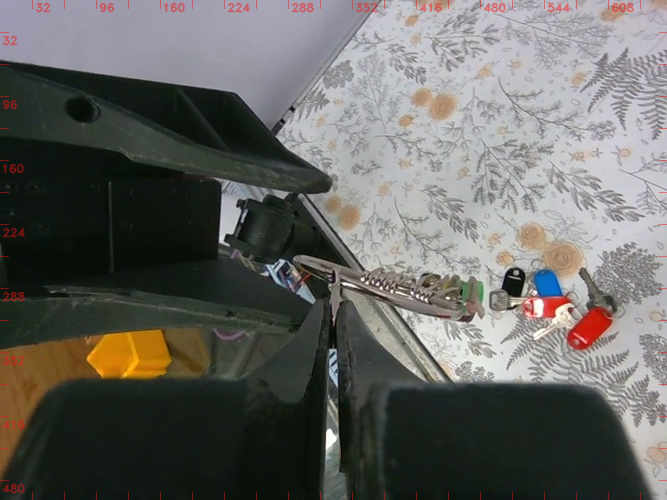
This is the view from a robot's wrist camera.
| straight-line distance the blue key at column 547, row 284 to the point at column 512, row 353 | 8.3 cm |
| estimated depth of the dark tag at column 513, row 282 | 45.5 cm |
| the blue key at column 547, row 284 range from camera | 43.2 cm |
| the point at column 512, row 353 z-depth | 44.2 cm |
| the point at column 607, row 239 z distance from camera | 41.4 cm |
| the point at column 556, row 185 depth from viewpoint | 45.3 cm |
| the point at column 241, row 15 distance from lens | 65.1 cm |
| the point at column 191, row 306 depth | 14.8 cm |
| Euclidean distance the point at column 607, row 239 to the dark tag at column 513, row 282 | 10.1 cm |
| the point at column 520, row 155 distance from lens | 48.4 cm |
